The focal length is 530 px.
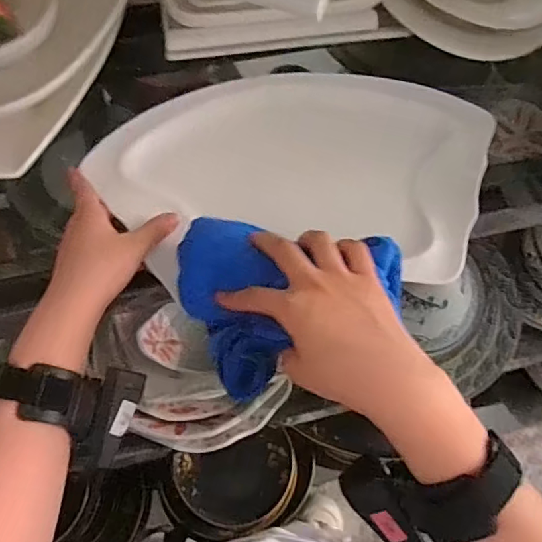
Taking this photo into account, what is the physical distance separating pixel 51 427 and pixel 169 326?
0.323 metres

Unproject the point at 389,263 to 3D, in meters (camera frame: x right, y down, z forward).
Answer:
(0.086, -0.006, 0.389)

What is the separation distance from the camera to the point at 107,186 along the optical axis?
0.463m

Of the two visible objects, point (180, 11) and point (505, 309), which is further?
point (505, 309)

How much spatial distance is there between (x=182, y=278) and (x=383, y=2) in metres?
0.348

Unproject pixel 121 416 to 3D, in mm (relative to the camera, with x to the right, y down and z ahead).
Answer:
(-105, 102, 376)

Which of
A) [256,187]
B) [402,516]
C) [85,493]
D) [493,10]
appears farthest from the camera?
[85,493]

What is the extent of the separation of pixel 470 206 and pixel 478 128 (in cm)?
8.7

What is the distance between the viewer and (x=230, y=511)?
1.019m

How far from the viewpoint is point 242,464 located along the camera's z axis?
103.6cm

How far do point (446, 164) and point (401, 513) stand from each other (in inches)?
11.92

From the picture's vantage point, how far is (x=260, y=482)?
3.370 ft

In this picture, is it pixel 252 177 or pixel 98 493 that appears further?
pixel 98 493

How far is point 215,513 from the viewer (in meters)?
1.018

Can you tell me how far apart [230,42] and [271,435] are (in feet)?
2.479

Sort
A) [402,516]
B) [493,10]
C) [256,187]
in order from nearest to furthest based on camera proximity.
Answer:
[402,516], [256,187], [493,10]

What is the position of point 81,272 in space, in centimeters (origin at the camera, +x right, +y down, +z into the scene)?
(-13.6, 0.1, 38.5)

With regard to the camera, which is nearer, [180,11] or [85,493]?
[180,11]

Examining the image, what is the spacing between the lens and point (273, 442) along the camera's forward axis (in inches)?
40.95

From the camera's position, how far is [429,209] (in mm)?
478

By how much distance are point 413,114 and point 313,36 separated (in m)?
0.129

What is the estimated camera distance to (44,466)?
0.330 m

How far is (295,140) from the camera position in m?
0.499
